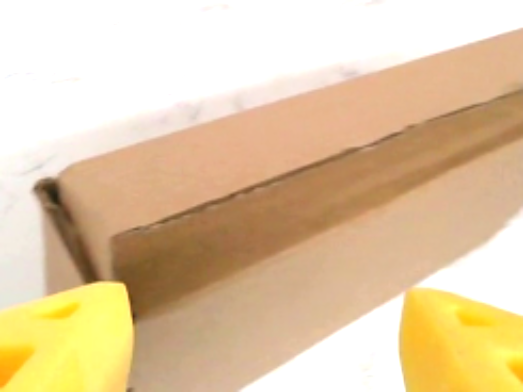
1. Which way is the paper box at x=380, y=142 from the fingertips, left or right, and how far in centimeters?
Should be 3.3 centimeters right.
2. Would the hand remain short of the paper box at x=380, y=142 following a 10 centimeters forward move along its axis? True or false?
false
